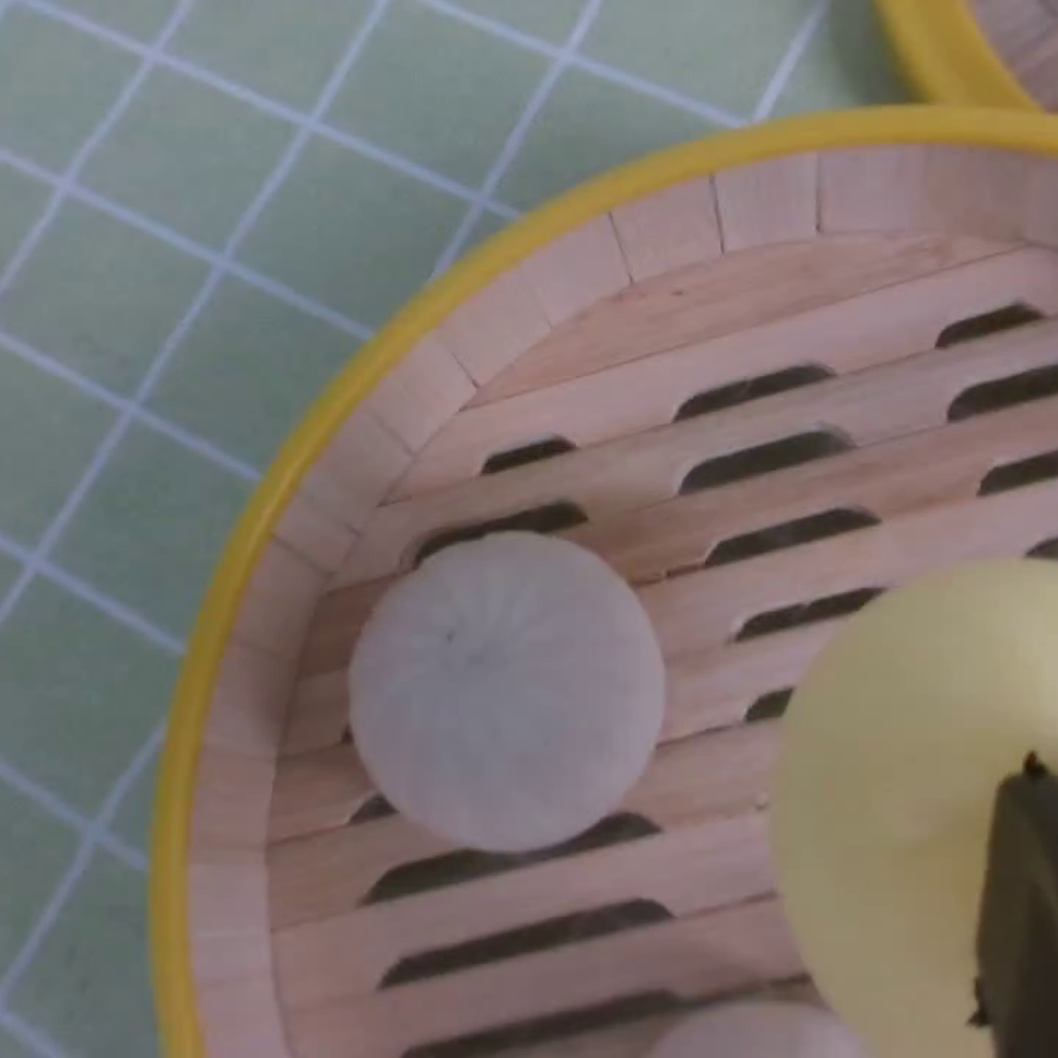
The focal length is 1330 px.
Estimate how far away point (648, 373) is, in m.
0.254
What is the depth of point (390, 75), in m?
0.315
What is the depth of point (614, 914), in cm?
23.0
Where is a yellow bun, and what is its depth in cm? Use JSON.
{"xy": [1016, 659], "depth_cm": 12.5}
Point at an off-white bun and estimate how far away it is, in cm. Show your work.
Pixel: (506, 678)
Edge pixels: (506, 534), (506, 851)
Size in the image = 851 - 534 = 317 px
Physical size ≈ 5.1 cm
Depth = focal length * physical size / size in the image = 1330 * 5.1 / 317 = 21.4 cm
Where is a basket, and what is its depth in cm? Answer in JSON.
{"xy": [885, 343], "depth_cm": 24.7}
